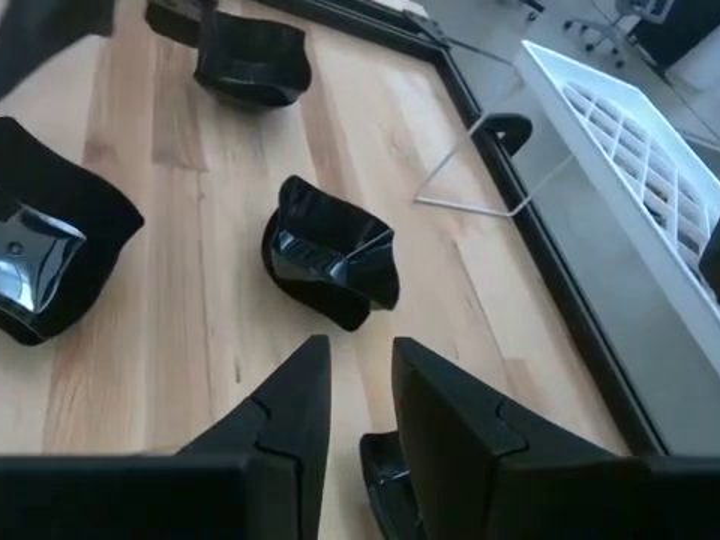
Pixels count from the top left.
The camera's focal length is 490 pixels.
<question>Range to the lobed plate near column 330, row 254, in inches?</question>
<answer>About 13.2 inches.</answer>
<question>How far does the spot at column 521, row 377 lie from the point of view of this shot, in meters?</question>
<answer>It's about 0.389 meters away.</answer>
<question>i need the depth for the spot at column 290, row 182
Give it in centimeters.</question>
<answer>32.0 centimeters from the camera.</answer>
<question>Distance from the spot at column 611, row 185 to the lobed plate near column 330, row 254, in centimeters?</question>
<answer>Estimated: 17.3 centimeters.</answer>
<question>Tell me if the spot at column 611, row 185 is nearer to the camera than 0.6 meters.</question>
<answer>Yep</answer>
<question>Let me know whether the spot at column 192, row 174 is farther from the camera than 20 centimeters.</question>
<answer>Yep</answer>
